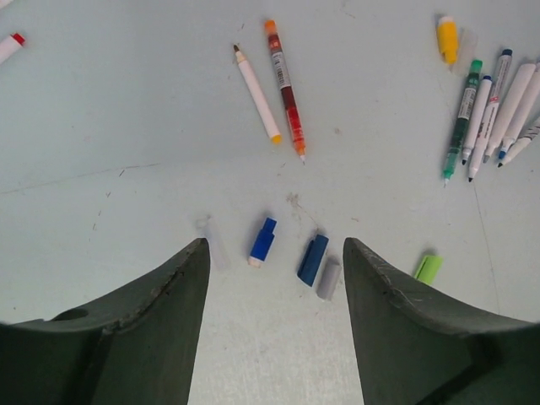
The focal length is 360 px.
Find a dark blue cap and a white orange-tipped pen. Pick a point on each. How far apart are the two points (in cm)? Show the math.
Dark blue cap: at (312, 259), depth ~ 29.3 cm
White orange-tipped pen: at (258, 97), depth ~ 29.6 cm
Gap in the image plane ~ 13.9 cm
Depth gap = 29.6 - 29.3 = 0.3 cm
Distance = sqrt(gap in the image plane**2 + depth gap**2) = sqrt(13.9**2 + 0.3**2) = 13.9 cm
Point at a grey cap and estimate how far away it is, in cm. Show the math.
Pixel: (328, 278)
Opposite edges: (322, 299), (336, 255)
Span in the image = sqrt((336 - 322)**2 + (299 - 255)**2) = 46 px
Actual span ~ 3.8 cm
Depth = focal length * actual span / span in the image = 360 * 3.8 / 46 = 29.7 cm
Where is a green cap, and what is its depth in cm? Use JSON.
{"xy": [429, 268], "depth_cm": 31.2}
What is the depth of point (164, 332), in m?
0.090
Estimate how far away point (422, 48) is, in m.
0.331
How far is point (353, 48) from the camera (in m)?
0.320
